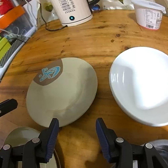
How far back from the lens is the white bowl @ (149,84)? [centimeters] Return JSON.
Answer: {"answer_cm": 12.4}
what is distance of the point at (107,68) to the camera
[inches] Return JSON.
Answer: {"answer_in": 7.9}
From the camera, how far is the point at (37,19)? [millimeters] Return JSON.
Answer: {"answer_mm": 446}
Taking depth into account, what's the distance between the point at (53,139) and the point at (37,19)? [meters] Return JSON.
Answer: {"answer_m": 0.602}
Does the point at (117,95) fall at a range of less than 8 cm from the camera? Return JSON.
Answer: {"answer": false}
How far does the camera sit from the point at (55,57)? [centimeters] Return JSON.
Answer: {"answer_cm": 26.9}
